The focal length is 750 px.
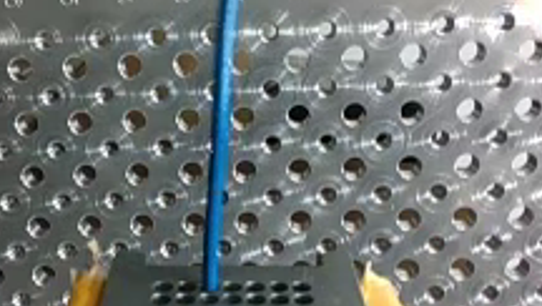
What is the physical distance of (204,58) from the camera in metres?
0.269

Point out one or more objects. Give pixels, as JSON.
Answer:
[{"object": "thin blue cable", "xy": [224, 121]}]

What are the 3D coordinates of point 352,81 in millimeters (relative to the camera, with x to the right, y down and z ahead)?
(29, -25, 272)

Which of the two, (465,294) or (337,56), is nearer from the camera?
(337,56)

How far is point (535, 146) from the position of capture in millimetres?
277

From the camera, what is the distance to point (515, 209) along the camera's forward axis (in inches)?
11.22

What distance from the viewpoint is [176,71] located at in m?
0.270

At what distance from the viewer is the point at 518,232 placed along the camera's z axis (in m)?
0.285

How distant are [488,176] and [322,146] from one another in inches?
2.39

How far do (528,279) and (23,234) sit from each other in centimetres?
19.2

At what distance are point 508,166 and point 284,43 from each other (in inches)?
3.62

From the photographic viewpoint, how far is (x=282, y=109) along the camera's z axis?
10.77 inches

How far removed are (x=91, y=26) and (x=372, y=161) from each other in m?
0.112

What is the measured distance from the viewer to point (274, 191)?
285 millimetres

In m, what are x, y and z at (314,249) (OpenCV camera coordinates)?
(0.017, 0.037, 0.286)

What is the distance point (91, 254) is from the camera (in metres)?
0.285

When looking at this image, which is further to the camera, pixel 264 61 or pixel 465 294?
pixel 465 294
